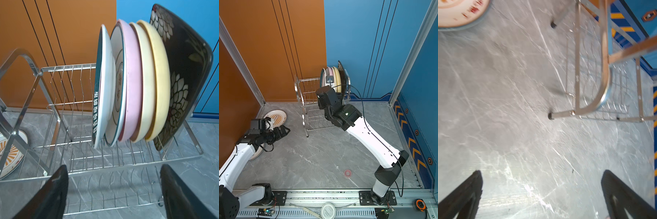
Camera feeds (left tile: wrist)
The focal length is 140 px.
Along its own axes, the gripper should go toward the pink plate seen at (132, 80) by 2.4 centimeters right and 2.8 centimeters up.
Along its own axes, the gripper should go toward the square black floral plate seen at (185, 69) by 10.4 centimeters right and 2.8 centimeters up.
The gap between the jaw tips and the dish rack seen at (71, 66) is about 31.6 centimeters.
